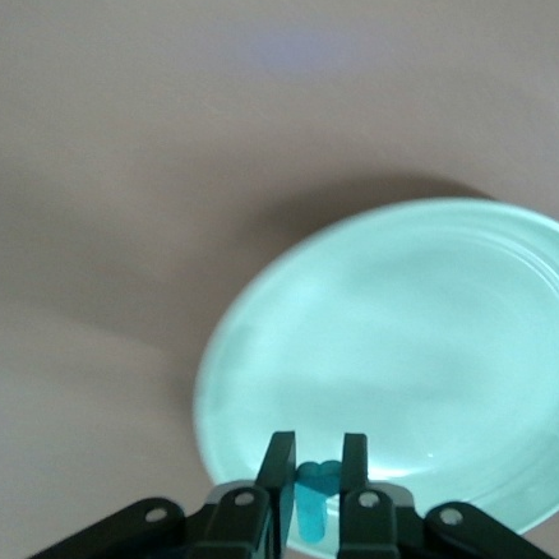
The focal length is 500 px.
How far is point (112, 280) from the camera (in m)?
0.203
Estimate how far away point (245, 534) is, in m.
0.105
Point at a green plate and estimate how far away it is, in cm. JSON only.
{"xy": [453, 346], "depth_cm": 22.8}
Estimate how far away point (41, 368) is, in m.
0.216
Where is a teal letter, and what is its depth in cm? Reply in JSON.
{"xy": [314, 502], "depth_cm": 14.6}
